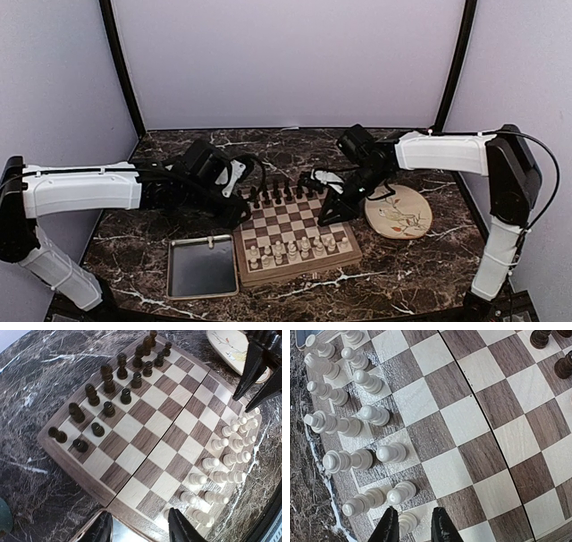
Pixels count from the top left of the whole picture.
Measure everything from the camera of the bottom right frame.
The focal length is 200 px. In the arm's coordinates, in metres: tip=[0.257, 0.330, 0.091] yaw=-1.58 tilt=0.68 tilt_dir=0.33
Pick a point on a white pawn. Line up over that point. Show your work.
White pawn: pixel (407, 521)
Spot straight below the gripper: (433, 494)
Error right in the picture ≈ -0.021 m
Error up in the picture ≈ -0.023 m
Picture right, in the arm's axes = (cos(yaw), sin(yaw)) = (cos(-1.58), sin(-1.58)) = (-0.009, -1.000)
Picture up, in the arm's axes = (-sin(yaw), cos(yaw)) = (1.000, -0.009)
Move = error right · picture right + error up · picture up = -0.021 · (-0.009, -1.000) + (-0.023) · (1.000, -0.009) = (-0.023, 0.021) m
Goal = tip + move = (0.257, 0.330) + (-0.023, 0.021) = (0.234, 0.351) m
Length of the move = √((-0.023)² + 0.021²) = 0.031 m
Lined up already (within 0.02 m)? 0.031 ≥ 0.02, so no
